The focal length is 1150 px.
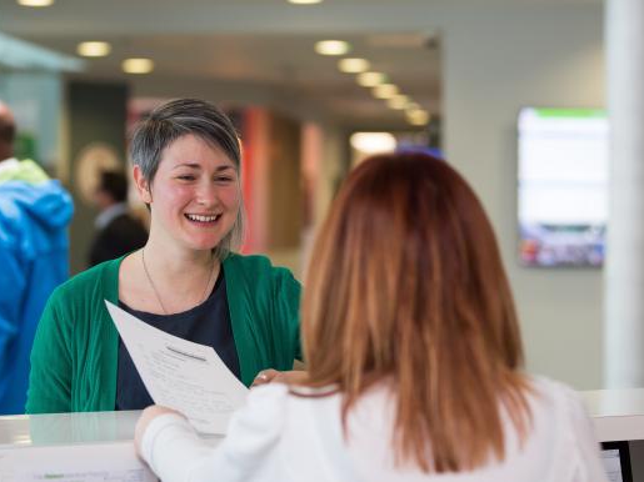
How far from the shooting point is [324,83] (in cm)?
1197

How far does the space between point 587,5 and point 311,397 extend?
647 centimetres

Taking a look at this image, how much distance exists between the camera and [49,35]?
8.00 meters

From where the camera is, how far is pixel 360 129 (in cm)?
1918

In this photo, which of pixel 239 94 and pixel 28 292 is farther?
pixel 239 94

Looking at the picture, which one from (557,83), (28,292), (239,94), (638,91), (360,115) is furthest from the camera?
(360,115)

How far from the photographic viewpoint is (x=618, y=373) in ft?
19.3

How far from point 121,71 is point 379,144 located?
33.3 feet

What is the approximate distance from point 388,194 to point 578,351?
6327 mm

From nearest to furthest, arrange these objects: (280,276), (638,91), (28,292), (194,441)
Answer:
(194,441), (280,276), (28,292), (638,91)

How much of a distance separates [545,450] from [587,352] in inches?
246

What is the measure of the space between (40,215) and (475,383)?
2.77m

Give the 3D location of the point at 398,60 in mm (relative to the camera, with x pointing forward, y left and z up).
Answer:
(9678, -641, 1519)

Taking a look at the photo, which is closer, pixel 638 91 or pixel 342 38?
pixel 638 91

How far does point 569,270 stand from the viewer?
7.45 meters

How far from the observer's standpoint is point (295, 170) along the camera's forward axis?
1457 cm

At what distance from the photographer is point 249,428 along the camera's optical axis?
1385mm

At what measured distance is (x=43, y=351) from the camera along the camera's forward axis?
2.16 metres

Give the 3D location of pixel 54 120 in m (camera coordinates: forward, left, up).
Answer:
(9.20, 2.13, 0.96)

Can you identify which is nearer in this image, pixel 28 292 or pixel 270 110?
pixel 28 292

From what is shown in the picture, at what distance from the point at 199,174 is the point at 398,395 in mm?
970

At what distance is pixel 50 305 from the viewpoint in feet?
7.14

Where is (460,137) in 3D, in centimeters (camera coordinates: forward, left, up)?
(751, -91, 67)
